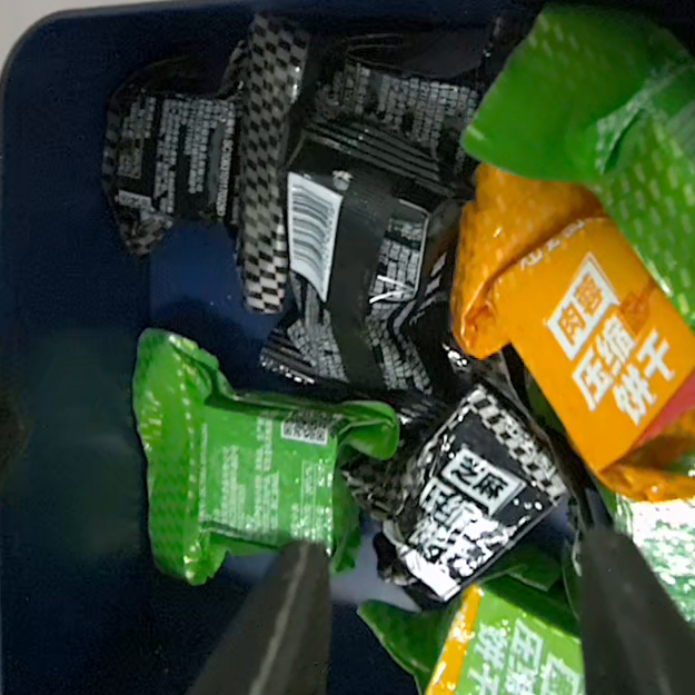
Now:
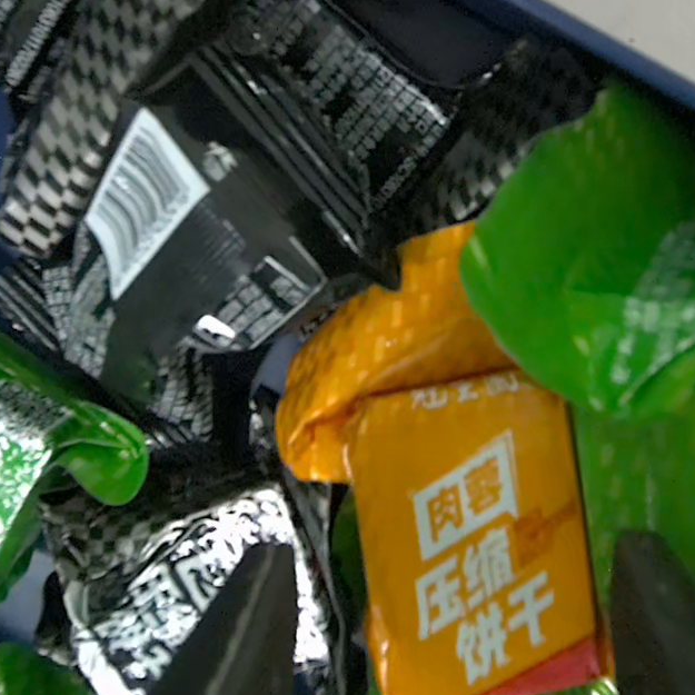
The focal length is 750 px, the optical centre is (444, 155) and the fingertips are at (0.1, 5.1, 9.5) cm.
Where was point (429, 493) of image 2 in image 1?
[556, 316]
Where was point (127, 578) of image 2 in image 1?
[416, 499]
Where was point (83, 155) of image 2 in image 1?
[274, 229]
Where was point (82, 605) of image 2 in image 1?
[397, 533]
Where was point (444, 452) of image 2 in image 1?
[554, 285]
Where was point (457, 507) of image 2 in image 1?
[578, 316]
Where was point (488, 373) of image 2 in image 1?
[563, 226]
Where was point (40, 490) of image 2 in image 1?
[340, 465]
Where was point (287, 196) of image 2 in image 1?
[389, 180]
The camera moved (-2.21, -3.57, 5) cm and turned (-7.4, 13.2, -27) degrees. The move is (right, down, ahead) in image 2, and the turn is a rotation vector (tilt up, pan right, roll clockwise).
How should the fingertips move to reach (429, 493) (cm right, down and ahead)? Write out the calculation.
Match in image 1: (556, 316)
Lens distortion: small
With the camera's turn undone = (556, 316) rotated by (7.4, -13.2, 27) degrees = (326, 213)
Disparity in y = 213 - 493 = -280 px
Pixels from centre = 213 - 155 = 58 px
Depth = (focal length * move down - pixels from centre * move ahead) / disparity = (750 * (-3.57) - 58 * 5) / (-280) = (-2677.5 - 290) / (-280) = -2967.5 / (-280) = 10.6 cm
Right of the camera: about -0.2 cm
Down from the camera: about 4.5 cm
From the fingertips = (right, down, depth) - fingertips = (-0.2, 4.5, 10.6) - (0.1, 5.1, 9.5) = (-0.3, -0.6, 1.1) cm
Is that point where the fingertips would close? maybe
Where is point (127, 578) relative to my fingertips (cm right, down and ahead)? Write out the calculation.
Match in image 1: (416, 499)
Lens distortion: small
With the camera's turn undone = (416, 499) rotated by (7.4, -13.2, 27) degrees = (114, 317)
Disparity in y = 317 - 578 = -261 px
Pixels from centre = 317 - 155 = 162 px
Depth = (focal length * move down - pixels from centre * move ahead) / disparity = (750 * (-3.57) - 162 * 5) / (-261) = (-2677.5 - 810) / (-261) = -3487.5 / (-261) = 13.4 cm
Right of the camera: about -5.7 cm
Down from the camera: about 7.1 cm
From the fingertips = (right, down, depth) - fingertips = (-5.7, 7.1, 13.4) - (0.1, 5.1, 9.5) = (-5.8, 2.0, 3.9) cm
Is that point where the fingertips would close? no
